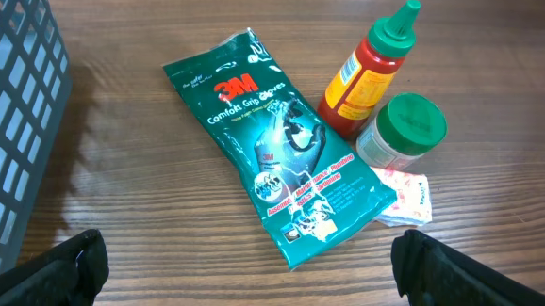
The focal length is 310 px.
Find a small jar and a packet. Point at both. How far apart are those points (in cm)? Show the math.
Small jar: pixel (407, 128), depth ~ 30.9 cm
Packet: pixel (317, 192), depth ~ 32.1 cm
Offset in the image plane ~ 11.2 cm
Depth offset = 32.1 - 30.9 = 1.2 cm
Distance = sqrt(offset in the image plane**2 + depth offset**2) = sqrt(11.2**2 + 1.2**2) = 11.3 cm
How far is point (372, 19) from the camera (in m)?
0.52
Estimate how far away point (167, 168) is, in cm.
34.6
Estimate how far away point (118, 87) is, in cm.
39.1
